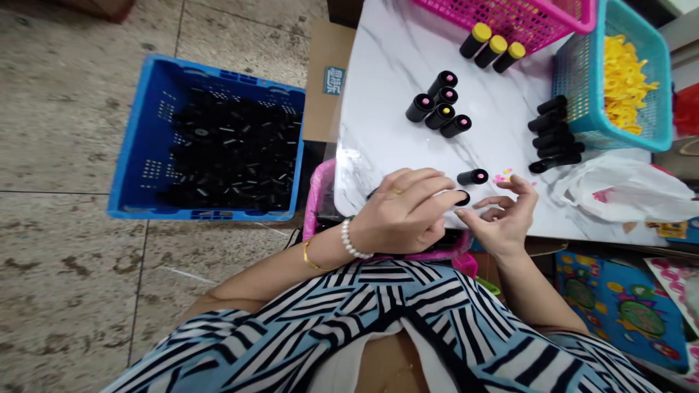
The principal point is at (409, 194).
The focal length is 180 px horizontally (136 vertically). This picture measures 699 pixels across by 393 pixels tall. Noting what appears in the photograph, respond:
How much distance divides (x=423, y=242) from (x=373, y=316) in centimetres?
10.7

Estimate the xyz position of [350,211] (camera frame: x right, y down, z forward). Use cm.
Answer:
(-8.0, 3.0, 23.8)

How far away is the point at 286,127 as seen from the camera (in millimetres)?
678

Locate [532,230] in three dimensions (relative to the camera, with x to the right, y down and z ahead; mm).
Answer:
(261, 101, 376)

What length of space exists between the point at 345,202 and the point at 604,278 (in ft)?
3.493

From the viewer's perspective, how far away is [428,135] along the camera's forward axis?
0.280 m

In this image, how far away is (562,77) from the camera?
1.211 ft

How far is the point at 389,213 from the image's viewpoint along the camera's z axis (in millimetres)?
164

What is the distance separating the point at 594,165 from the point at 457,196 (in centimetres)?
35.6

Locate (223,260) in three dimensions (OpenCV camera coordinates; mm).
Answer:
(-835, 391, 790)

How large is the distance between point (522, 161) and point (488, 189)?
4.58 inches

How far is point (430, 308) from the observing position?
193 millimetres

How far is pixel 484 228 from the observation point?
0.229 m

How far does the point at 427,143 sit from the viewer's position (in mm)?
277

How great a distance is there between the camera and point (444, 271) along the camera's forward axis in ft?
0.850

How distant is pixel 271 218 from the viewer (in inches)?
21.99
